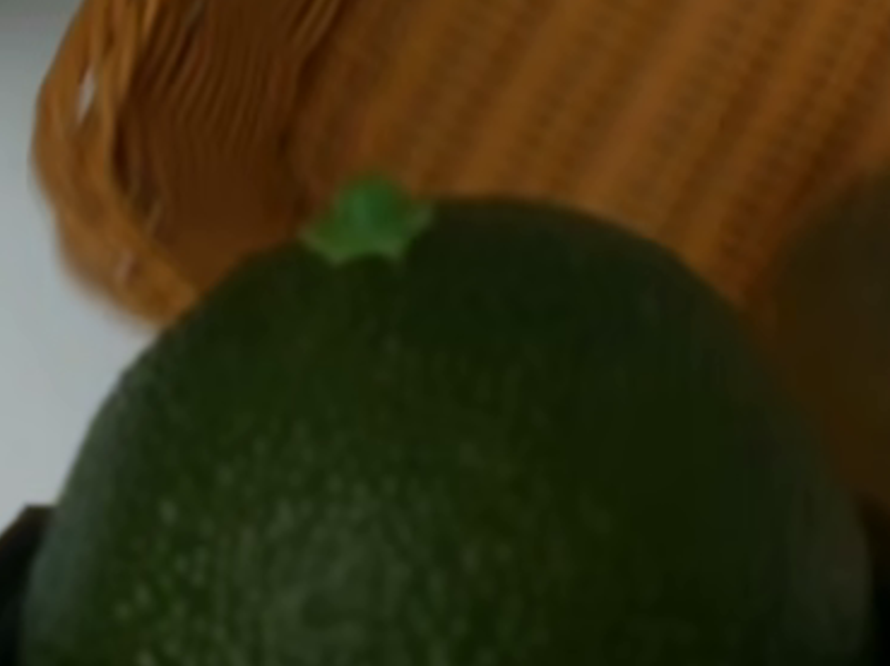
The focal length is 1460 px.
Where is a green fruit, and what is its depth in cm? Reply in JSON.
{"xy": [463, 498], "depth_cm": 8.0}
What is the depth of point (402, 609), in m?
0.08
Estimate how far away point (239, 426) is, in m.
0.09
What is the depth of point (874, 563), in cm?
10.3
